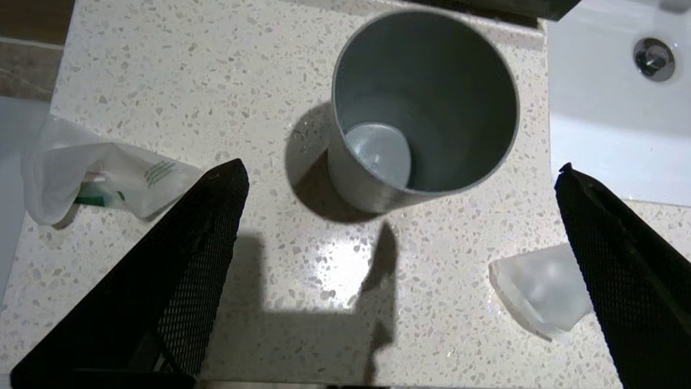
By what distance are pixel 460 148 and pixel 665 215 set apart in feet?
0.632

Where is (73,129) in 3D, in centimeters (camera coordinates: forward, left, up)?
(23.7, 14.8, 3.6)

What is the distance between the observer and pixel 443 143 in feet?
0.768

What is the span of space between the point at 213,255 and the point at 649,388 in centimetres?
9.9

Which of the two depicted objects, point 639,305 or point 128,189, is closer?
point 639,305

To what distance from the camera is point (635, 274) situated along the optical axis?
0.087 metres

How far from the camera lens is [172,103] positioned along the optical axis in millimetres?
260

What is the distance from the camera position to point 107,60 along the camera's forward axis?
0.855 feet

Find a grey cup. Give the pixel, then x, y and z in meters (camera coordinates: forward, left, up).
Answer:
[423, 105], at (0.232, -0.043, 0.049)

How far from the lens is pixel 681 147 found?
18.41 inches

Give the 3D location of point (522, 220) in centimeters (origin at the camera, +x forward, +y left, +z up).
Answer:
(27.4, -11.7, -1.7)

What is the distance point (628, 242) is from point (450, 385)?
187mm

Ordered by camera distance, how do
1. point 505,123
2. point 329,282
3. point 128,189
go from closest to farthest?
1. point 505,123
2. point 128,189
3. point 329,282

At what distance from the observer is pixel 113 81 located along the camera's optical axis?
259 millimetres

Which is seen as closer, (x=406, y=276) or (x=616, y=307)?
(x=616, y=307)

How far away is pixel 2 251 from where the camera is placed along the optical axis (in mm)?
445

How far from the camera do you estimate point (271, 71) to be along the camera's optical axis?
10.74 inches

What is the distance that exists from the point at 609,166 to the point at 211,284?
1.553ft
